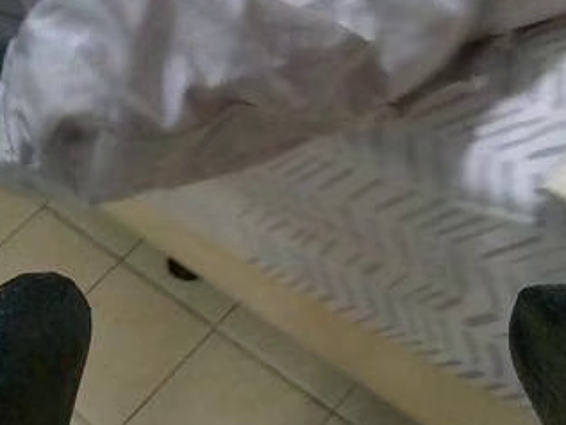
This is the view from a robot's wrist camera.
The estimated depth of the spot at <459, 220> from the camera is 41 cm.
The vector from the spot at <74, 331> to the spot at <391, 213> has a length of 37 cm.
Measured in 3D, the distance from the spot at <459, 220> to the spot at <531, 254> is 4 cm.
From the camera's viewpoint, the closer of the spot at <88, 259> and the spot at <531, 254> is the spot at <531, 254>.
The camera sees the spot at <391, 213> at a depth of 45 cm.
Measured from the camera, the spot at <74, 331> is 9 cm away.
